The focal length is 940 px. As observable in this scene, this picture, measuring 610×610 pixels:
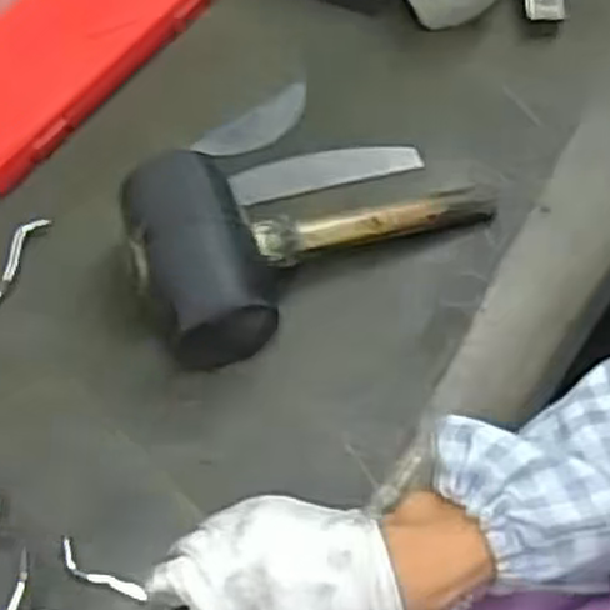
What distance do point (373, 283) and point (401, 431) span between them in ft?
0.331

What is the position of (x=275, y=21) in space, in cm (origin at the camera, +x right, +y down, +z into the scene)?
(-2.2, -21.1, 70.8)

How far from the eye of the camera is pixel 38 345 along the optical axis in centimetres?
55.4

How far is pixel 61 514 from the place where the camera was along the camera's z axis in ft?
1.616

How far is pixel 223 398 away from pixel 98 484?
8.6 cm

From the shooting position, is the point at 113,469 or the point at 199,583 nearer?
the point at 199,583

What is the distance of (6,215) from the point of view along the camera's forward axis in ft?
1.959

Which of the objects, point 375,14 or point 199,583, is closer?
point 199,583

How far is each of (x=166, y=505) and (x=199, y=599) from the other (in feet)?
0.271

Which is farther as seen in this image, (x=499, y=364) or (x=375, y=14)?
(x=375, y=14)

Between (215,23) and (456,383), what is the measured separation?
0.323 metres

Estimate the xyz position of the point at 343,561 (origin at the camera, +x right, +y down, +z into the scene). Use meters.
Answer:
(0.017, 0.116, 0.423)

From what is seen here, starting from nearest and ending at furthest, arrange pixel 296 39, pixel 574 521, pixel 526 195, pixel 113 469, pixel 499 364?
1. pixel 574 521
2. pixel 113 469
3. pixel 499 364
4. pixel 526 195
5. pixel 296 39

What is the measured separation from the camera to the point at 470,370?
565 millimetres

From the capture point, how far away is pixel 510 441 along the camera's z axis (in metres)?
0.428

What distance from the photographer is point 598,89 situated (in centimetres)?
69.6

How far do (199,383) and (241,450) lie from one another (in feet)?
0.160

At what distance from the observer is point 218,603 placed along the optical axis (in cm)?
41.5

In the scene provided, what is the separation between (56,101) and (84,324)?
0.166 m

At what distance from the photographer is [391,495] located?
52.7 cm

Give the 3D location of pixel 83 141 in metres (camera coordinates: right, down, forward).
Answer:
(-0.150, -0.110, 0.635)

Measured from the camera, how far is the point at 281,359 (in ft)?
1.818

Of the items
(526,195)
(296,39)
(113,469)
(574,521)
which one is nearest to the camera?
(574,521)
